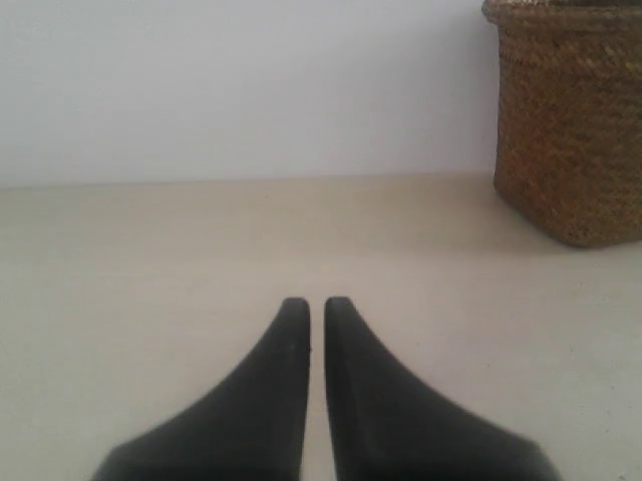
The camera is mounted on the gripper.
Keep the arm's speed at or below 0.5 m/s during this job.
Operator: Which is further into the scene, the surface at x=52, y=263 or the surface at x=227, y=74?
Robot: The surface at x=227, y=74
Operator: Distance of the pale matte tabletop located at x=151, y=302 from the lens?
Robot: 0.460 metres
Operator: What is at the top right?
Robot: a wicker basket
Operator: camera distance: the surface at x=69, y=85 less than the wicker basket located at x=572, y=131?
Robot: No
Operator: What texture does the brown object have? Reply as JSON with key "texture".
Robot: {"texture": "woven"}
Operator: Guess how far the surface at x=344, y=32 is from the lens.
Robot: 0.600 metres
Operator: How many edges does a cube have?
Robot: 12 edges
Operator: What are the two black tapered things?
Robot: gripper fingers
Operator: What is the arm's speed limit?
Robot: 0.5 m/s
